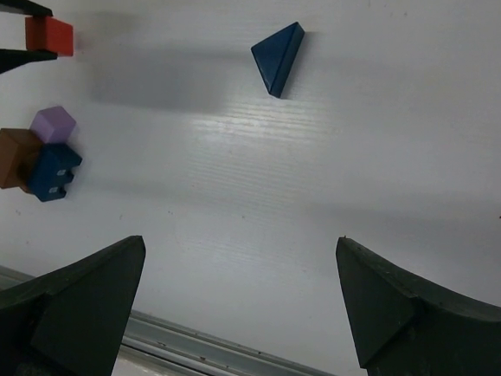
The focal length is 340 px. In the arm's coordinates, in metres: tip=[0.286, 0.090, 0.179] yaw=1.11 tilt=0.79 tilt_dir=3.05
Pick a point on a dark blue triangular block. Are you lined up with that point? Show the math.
Dark blue triangular block: pixel (279, 57)
Spot straight below the gripper: (311, 197)
Error right in the picture ~ -0.021 m
Error up in the picture ~ 0.112 m
Picture right, in the arm's axes = (cos(yaw), sin(yaw)) = (cos(1.11), sin(1.11)) = (0.445, 0.896)
Picture up, in the arm's axes = (-sin(yaw), cos(yaw)) = (-0.896, 0.445)
Move = error right * picture right + error up * picture up = -0.021 * (0.445, 0.896) + 0.112 * (-0.896, 0.445) = (-0.110, 0.031) m
Target = tip + move = (0.286, 0.090) + (-0.110, 0.031) = (0.176, 0.121) m
Length of the move = sqrt((-0.110)**2 + 0.031**2) = 0.114 m
Lined up (within 0.02 m)? 0.114 >= 0.02, so no
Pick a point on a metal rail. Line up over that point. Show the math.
Metal rail: pixel (228, 351)
Spot straight below the gripper: (311, 197)
Error right in the picture ~ -0.087 m
Error up in the picture ~ -0.173 m
Picture right, in the arm's axes = (cos(yaw), sin(yaw)) = (cos(1.11), sin(1.11)) = (0.445, 0.896)
Picture up, in the arm's axes = (-sin(yaw), cos(yaw)) = (-0.896, 0.445)
Move = error right * picture right + error up * picture up = -0.087 * (0.445, 0.896) + (-0.173) * (-0.896, 0.445) = (0.116, -0.155) m
Target = tip + move = (0.286, 0.090) + (0.116, -0.155) = (0.402, -0.065) m
Length of the move = sqrt(0.116**2 + (-0.155)**2) = 0.194 m
Lined up to begin with (within 0.02 m)? 0.194 >= 0.02, so no
